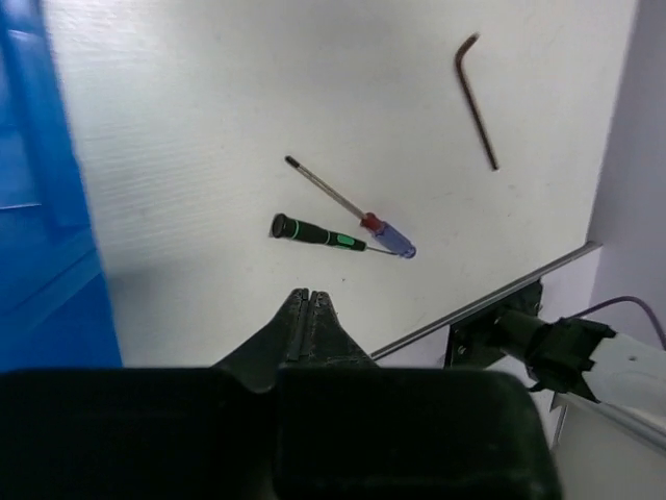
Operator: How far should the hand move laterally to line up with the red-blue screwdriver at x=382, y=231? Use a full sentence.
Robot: The left/right displacement of the red-blue screwdriver at x=382, y=231 relative to the tool tip is 57 millimetres right.
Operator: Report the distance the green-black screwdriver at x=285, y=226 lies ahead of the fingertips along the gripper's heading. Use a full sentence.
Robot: In the pointing direction, the distance still to close between the jaws and the green-black screwdriver at x=285, y=226 is 133 millimetres.
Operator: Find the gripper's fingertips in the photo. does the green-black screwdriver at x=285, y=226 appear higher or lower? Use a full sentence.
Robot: The green-black screwdriver at x=285, y=226 is higher in the photo.
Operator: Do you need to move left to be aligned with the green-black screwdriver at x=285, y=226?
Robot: Yes.
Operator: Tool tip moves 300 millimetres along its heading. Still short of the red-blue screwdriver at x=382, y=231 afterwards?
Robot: No.
